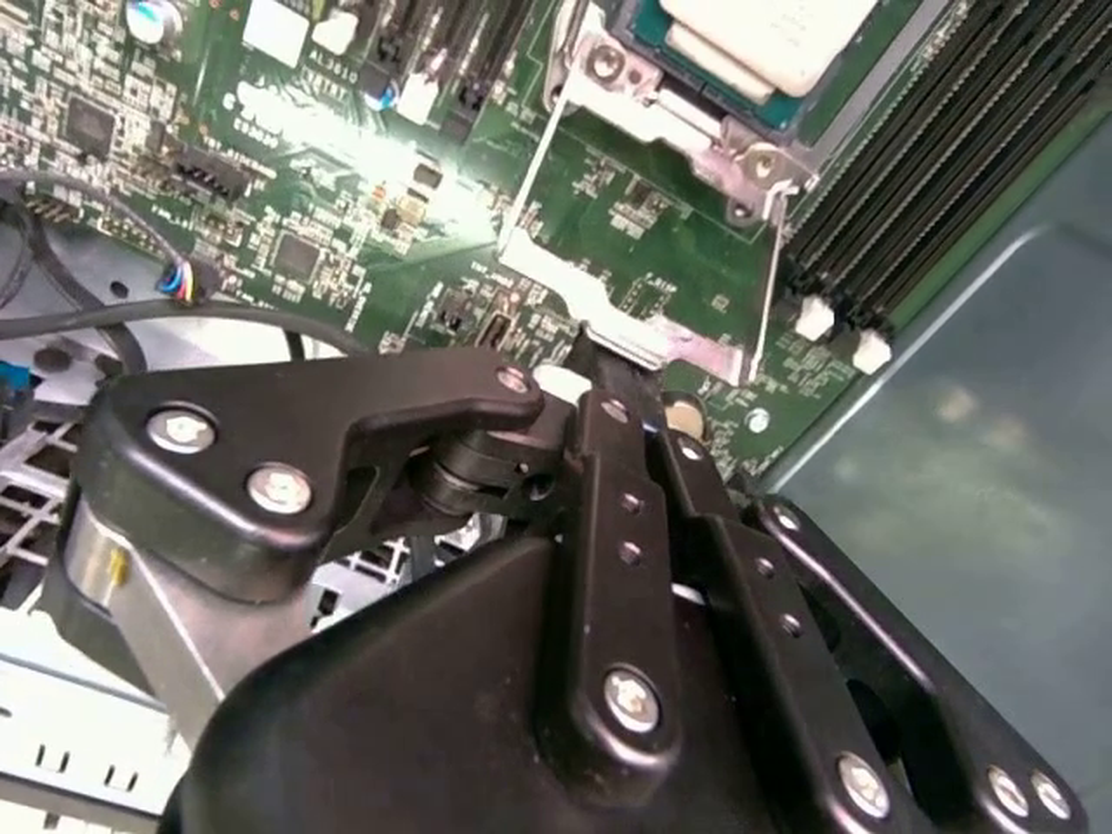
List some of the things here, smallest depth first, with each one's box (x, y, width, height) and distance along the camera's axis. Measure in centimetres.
- black memory slot: [789, 0, 227, 268]; 15.8 cm
- black memory slot: [441, 0, 92, 141]; 15.9 cm
- black memory slot: [855, 12, 257, 296]; 16.0 cm
- black memory slot: [824, 14, 271, 287]; 17.2 cm
- black memory slot: [872, 76, 228, 237]; 17.4 cm
- black cable: [0, 169, 186, 95]; 18.4 cm
- green circuit board: [0, 0, 917, 474]; 19.0 cm
- black cable: [26, 217, 122, 157]; 19.7 cm
- black cable: [283, 330, 23, 31]; 21.6 cm

